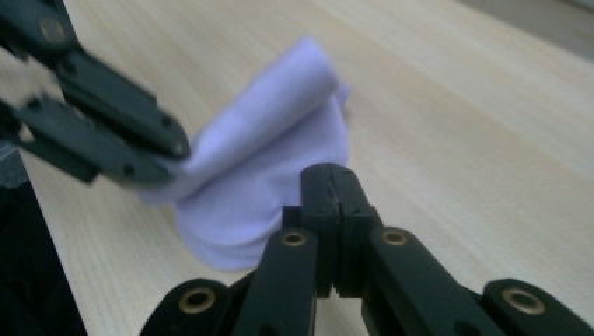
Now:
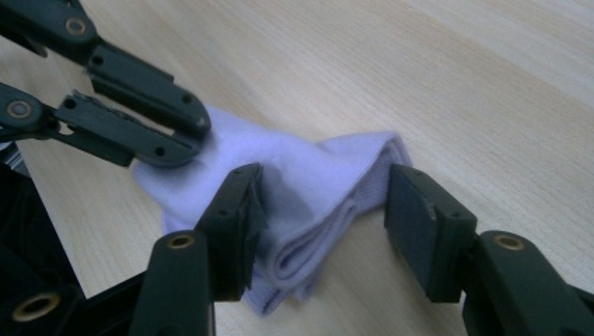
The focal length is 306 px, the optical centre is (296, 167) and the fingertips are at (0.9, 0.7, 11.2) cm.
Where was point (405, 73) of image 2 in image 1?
[398, 113]
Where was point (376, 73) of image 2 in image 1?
[372, 111]
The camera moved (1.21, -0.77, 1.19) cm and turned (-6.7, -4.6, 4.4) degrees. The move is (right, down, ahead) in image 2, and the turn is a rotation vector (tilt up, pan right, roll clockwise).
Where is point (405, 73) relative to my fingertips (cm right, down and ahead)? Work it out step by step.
In image 1: (398, 113)
Lens distortion: small
Without the rotation = (398, 113) rotated by (6.7, 4.6, -4.4) degrees = (423, 64)
Disparity in x = 423 − 405 = 18 px
Pixels from centre = 423 − 296 = 127 px
Depth = (focal length × move right − pixels from centre × move ahead) ÷ disparity = (306 × 1.21 − 127 × 1.19) ÷ 18 = (370.26 − 151.13) ÷ 18 = 219.13 ÷ 18 = 12.2 cm
Right of the camera = (x − centre x) × depth ÷ focal length = (405 − 296) × 12.2 ÷ 306 = 4.3 cm
Down from the camera = (y − centre y) × depth ÷ focal length = (73 − 167) × 12.2 ÷ 306 = -3.7 cm
Offset = (right, down, depth) − fingertips = (4.3, -3.7, 12.2) − (0.9, 0.7, 11.2) = (3.4, -4.4, 1.0) cm
Between the fingers? no
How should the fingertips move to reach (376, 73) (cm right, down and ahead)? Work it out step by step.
In image 1: (372, 111)
Lens distortion: small
Without the rotation = (372, 111) rotated by (6.7, 4.6, -4.4) degrees = (395, 64)
Disparity in x = 395 − 376 = 19 px
Pixels from centre = 395 − 296 = 99 px
Depth = (focal length × move right − pixels from centre × move ahead) ÷ disparity = (306 × 1.21 − 99 × 1.19) ÷ 19 = (370.26 − 117.81) ÷ 19 = 252.45 ÷ 19 = 13.3 cm
Right of the camera = (x − centre x) × depth ÷ focal length = (376 − 296) × 13.3 ÷ 306 = 3.5 cm
Down from the camera = (y − centre y) × depth ÷ focal length = (73 − 167) × 13.3 ÷ 306 = -4.1 cm
Offset = (right, down, depth) − fingertips = (3.5, -4.1, 13.3) − (0.9, 0.7, 11.2) = (2.6, -4.8, 2.1) cm
Between the fingers? no
